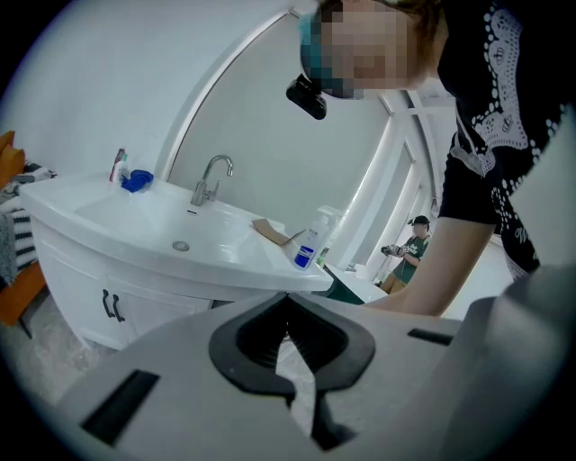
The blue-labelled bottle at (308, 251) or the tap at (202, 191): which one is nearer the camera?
the blue-labelled bottle

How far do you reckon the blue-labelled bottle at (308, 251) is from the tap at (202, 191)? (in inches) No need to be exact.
21 in

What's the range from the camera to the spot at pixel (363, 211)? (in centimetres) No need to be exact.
126 cm

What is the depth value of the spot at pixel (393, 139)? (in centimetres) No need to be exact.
111 cm

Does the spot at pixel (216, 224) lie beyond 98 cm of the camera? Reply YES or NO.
NO

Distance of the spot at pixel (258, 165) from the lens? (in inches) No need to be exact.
33 in

